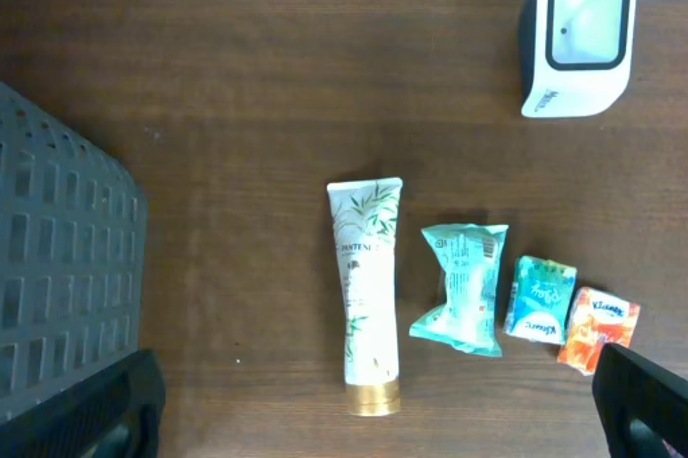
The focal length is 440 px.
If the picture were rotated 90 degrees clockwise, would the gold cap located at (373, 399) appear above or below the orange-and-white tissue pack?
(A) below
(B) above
(B)
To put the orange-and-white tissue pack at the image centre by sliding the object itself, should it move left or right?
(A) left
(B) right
(A)
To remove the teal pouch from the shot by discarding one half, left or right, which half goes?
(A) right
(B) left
(A)
